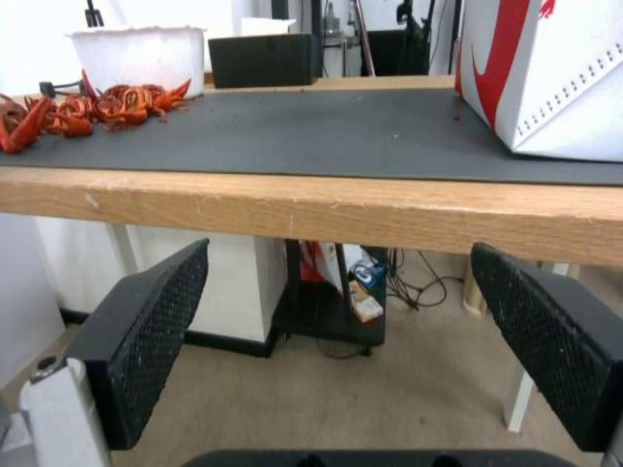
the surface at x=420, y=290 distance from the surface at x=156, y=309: 1.466 m
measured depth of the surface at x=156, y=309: 0.084 m
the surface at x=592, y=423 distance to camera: 0.071 m
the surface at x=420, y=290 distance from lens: 1.438 m
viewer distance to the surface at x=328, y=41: 1.746 m
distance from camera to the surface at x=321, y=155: 0.250 m
